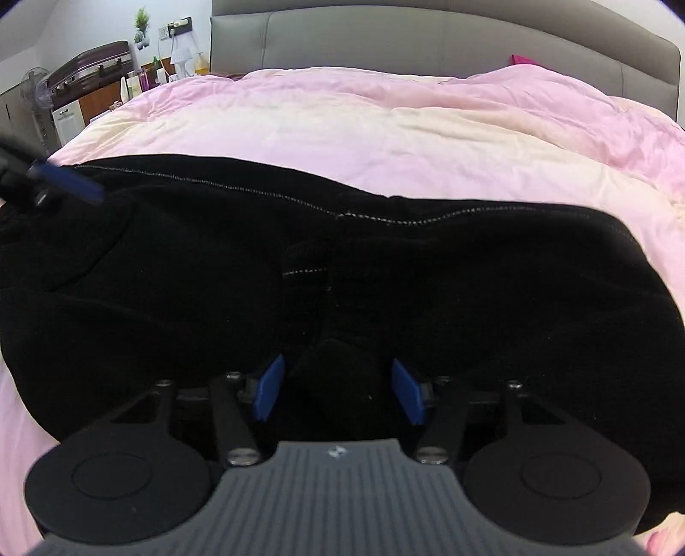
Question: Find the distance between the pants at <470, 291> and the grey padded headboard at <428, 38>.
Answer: 1.026 m

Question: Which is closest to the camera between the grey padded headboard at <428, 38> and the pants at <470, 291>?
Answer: The pants

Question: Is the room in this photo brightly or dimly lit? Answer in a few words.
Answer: Brightly lit

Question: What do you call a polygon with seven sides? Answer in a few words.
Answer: A heptagon

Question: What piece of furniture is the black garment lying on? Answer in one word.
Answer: Bed

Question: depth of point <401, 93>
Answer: 0.486 m

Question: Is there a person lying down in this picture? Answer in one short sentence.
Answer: No, nobody is lying down in the picture.

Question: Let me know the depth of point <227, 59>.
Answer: 1.019 m

